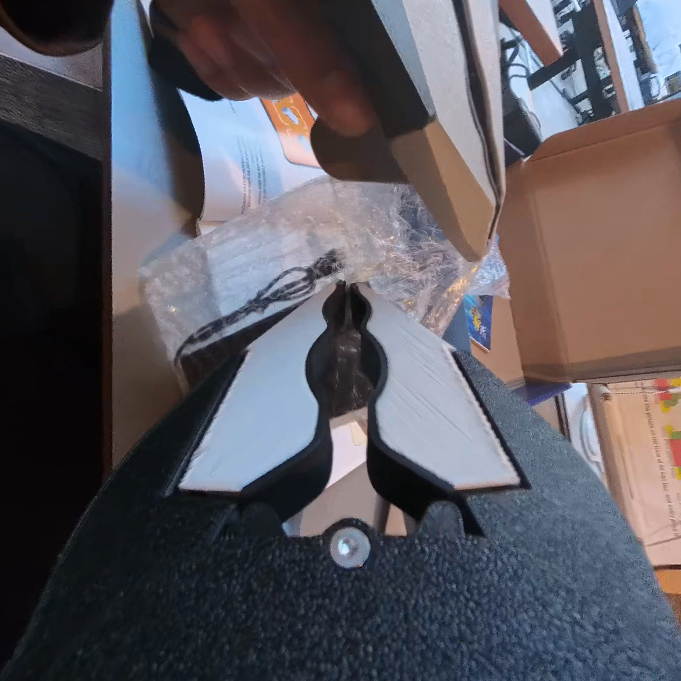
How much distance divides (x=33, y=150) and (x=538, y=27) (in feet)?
2.625

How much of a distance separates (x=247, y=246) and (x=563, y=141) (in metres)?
0.479

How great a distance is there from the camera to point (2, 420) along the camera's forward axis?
22.0 centimetres

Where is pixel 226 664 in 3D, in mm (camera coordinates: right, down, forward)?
(-13, 37, 44)

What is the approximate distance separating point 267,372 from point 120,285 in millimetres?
149

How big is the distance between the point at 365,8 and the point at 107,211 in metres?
0.191

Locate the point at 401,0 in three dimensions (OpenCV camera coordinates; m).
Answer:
(0.013, -0.074, 0.072)

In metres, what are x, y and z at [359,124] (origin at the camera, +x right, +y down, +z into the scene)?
(0.006, -0.063, 0.099)

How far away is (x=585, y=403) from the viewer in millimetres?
621

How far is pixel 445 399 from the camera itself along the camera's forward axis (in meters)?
0.082

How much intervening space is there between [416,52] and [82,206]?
12.05 inches

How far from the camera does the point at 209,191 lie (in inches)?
8.08

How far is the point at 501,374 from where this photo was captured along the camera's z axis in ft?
1.457

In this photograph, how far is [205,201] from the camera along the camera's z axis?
20.7 centimetres

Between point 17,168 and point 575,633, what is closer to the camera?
point 575,633

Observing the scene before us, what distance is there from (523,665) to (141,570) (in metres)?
0.052

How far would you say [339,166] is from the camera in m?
0.126

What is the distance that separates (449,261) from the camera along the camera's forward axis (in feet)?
0.473

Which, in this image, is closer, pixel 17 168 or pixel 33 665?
pixel 33 665

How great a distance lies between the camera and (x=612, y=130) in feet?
1.376
